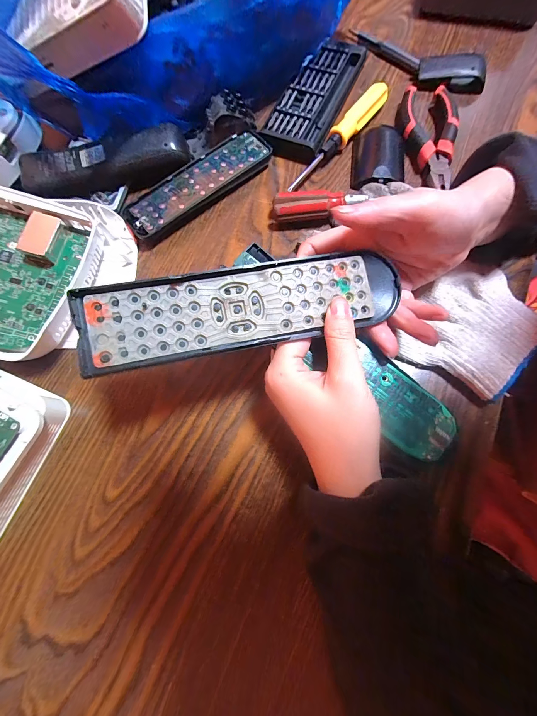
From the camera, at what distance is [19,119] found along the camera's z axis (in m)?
0.269

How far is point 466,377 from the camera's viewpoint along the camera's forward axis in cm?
21.4

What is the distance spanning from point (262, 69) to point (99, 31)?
0.147m

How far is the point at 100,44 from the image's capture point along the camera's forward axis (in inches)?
9.22

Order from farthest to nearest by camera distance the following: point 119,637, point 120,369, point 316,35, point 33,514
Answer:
point 316,35
point 33,514
point 119,637
point 120,369

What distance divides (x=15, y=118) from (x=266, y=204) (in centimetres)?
25.1

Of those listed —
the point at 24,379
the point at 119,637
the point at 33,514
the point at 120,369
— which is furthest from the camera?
the point at 24,379

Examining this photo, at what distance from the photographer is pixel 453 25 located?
321mm

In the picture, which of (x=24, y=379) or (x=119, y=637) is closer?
(x=119, y=637)

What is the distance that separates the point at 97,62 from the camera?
0.249 m

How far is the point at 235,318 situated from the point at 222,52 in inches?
11.13

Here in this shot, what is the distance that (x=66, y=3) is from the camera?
216 mm

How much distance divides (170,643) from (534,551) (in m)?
0.403

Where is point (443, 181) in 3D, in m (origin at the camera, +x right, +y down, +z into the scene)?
(0.161, -0.163, 0.260)

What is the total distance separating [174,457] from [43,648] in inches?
5.42

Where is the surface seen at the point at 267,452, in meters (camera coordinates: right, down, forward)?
(-0.001, 0.071, 0.217)

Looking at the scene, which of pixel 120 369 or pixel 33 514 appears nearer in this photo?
pixel 120 369

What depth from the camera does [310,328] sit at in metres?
0.175

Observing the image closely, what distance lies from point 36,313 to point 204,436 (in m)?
0.173

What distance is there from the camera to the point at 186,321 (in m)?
0.166

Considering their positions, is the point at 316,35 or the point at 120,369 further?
the point at 316,35

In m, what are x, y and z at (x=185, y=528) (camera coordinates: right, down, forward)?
(-0.060, 0.122, 0.207)

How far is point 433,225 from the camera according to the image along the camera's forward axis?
165 mm
